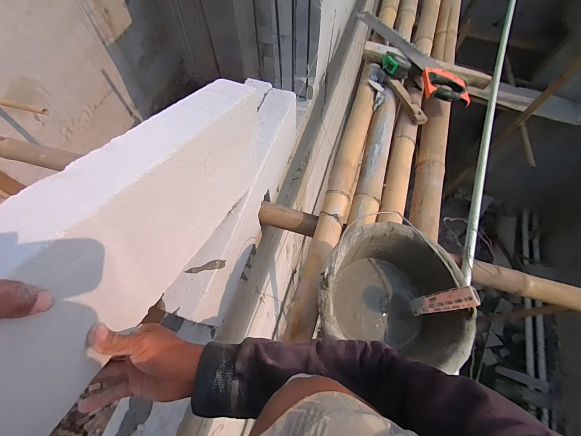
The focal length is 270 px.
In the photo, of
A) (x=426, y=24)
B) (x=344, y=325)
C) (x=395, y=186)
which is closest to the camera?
(x=344, y=325)

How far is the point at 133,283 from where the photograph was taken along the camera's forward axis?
325mm

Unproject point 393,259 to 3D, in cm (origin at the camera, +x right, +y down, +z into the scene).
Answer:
(20.3, 8.1, 52.8)

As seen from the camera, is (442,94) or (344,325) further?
(442,94)

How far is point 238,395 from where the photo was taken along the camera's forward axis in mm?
289

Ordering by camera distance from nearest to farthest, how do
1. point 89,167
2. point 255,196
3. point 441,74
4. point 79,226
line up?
point 79,226
point 89,167
point 255,196
point 441,74

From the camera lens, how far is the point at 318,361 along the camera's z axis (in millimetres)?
299

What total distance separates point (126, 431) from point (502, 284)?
921 millimetres

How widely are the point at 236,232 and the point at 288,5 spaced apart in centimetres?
63.8

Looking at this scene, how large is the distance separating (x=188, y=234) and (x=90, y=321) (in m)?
0.16

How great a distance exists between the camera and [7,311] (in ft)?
0.60

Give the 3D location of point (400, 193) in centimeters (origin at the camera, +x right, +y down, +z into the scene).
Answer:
(28.9, -6.3, 70.3)

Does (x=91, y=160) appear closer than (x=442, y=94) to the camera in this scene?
Yes

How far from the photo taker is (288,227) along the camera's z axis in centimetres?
72.4

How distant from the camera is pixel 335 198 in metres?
0.68

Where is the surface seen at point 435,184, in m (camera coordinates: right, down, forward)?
(0.379, -0.087, 0.696)

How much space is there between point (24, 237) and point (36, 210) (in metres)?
0.03

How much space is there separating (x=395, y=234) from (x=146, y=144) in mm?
414

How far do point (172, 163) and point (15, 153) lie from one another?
91.4 cm

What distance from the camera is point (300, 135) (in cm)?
93.0

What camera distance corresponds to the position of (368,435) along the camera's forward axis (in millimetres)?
159

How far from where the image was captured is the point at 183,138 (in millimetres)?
333

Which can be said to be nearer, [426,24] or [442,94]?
[442,94]
